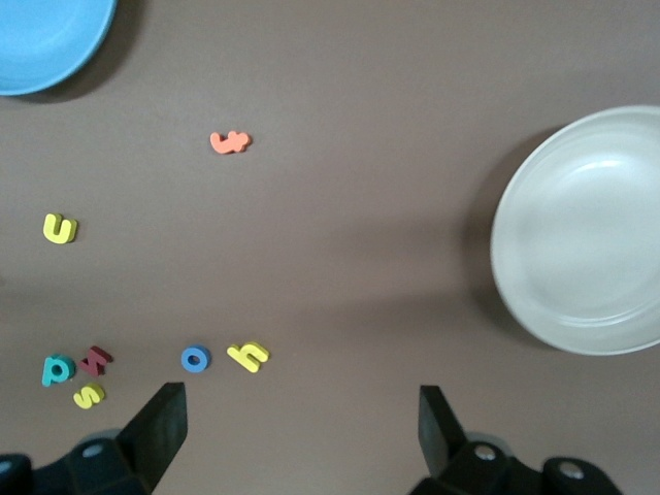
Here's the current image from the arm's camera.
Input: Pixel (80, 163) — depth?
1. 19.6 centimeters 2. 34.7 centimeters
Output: 2
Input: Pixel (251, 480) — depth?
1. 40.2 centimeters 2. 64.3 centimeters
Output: 1
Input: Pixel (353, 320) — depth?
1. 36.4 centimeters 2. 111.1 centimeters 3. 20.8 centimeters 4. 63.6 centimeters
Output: 1
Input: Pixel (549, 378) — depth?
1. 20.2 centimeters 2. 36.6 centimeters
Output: 2
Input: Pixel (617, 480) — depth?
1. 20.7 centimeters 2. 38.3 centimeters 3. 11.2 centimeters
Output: 2
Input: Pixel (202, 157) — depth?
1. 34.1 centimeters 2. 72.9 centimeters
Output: 1
